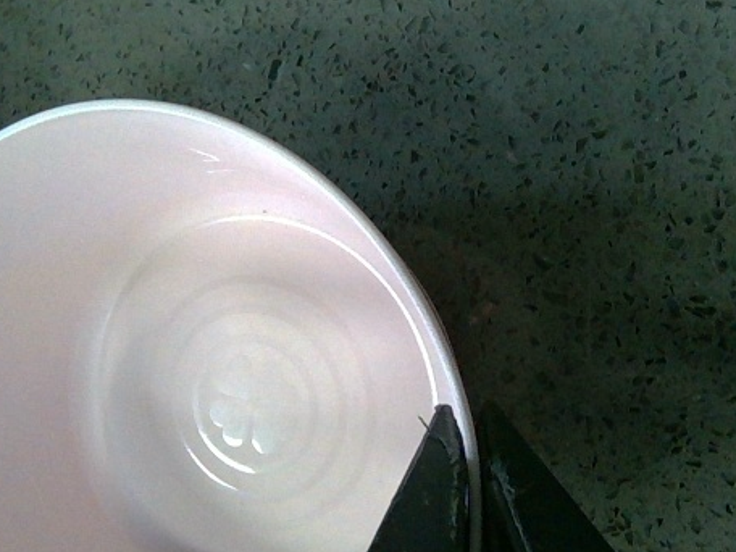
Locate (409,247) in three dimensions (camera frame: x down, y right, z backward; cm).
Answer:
(-0.6, 0.9, -13.7)

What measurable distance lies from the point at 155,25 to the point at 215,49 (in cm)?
2.1

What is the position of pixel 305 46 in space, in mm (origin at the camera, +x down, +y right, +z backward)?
(-54, -14, -154)

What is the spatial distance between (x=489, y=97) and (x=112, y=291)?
0.310 feet

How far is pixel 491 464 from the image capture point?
83 millimetres

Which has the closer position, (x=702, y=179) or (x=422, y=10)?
(x=702, y=179)

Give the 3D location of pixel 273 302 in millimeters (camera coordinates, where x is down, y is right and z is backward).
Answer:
(6, -20, -141)

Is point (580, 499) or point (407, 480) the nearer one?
point (407, 480)

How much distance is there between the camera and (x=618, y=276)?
123 millimetres

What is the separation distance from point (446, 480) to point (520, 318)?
0.186 ft

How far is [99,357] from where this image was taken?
0.154 meters

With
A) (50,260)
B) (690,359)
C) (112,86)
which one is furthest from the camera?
(112,86)

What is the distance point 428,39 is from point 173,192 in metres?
0.064

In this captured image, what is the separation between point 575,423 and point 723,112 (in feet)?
0.219

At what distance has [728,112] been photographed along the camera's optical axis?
0.386 feet

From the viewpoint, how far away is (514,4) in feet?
0.446

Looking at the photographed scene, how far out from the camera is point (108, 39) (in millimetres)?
176

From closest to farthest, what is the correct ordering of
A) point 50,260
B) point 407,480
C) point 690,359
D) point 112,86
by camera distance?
point 407,480 < point 690,359 < point 50,260 < point 112,86

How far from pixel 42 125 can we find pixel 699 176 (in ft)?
0.376

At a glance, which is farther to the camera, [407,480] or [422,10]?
[422,10]

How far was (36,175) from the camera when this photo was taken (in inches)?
4.58

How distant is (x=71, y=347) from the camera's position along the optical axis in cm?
15.1

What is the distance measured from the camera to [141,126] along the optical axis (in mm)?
102
